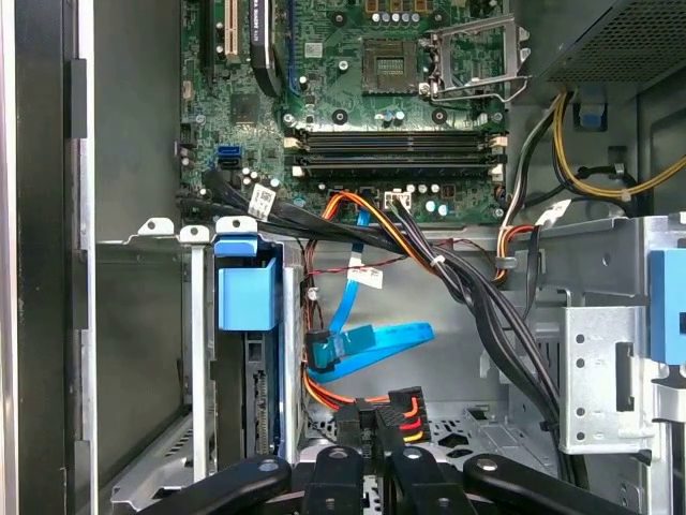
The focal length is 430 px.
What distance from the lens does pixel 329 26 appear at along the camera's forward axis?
1.049ft

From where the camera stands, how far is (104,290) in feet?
0.72

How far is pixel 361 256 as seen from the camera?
0.28m

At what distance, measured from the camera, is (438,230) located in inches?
12.83

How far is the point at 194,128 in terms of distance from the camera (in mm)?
315

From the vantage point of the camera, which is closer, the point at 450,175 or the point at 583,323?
the point at 583,323

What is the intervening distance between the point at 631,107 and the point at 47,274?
15.72 inches

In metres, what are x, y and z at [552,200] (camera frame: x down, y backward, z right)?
(-0.048, -0.328, 0.164)

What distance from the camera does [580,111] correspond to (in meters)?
0.33

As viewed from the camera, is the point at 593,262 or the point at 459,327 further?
the point at 459,327

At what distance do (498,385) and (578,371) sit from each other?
171 millimetres

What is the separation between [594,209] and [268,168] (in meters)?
0.25

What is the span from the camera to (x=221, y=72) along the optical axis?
31.8 centimetres

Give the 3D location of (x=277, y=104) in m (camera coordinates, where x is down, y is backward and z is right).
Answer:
(-0.119, -0.319, -0.048)

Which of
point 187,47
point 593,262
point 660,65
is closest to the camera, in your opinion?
point 593,262

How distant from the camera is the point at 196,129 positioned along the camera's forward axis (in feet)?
1.05

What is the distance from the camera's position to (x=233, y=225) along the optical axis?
17.8 cm

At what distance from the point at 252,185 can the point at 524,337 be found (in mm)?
212

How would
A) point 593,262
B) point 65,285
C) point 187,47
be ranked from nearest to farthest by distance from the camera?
point 65,285 → point 593,262 → point 187,47

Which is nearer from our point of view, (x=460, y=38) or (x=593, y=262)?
(x=593, y=262)

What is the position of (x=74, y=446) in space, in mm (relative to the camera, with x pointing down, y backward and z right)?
(73, -167, -105)

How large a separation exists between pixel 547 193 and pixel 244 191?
0.23 metres

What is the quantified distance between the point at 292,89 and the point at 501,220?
0.18m
